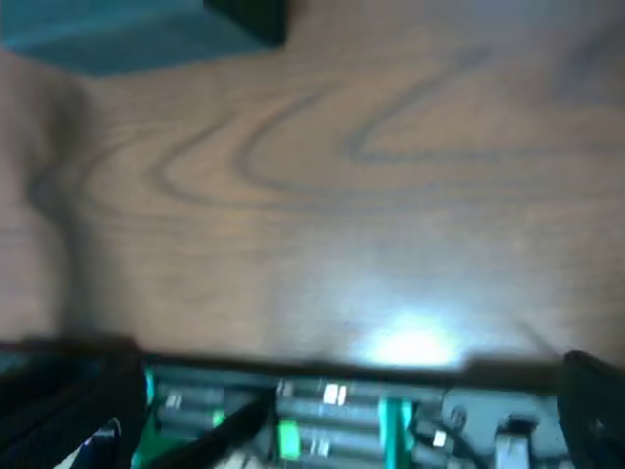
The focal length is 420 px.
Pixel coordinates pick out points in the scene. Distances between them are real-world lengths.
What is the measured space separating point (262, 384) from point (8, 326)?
38.0 cm

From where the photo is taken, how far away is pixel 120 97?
0.410 meters

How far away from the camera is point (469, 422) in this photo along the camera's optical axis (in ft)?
0.792

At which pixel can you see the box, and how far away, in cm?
(147, 35), 30.1 cm

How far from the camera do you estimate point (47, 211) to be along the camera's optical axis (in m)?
0.475

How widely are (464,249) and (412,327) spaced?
64mm

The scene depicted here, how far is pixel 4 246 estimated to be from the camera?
20.44 inches

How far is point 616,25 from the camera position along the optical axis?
0.709ft

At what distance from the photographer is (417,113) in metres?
0.273

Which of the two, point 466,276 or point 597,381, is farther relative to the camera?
point 466,276

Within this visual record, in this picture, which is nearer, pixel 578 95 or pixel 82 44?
pixel 578 95

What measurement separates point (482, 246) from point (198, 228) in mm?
234

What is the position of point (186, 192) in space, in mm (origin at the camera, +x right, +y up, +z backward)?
(-108, 37, -376)

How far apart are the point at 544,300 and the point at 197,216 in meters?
0.275

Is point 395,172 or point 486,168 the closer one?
point 486,168

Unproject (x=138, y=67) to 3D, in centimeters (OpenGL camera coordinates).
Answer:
(-15.0, 14.5, -37.6)

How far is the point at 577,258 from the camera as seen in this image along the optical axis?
23.1cm

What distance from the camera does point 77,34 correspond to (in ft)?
1.002
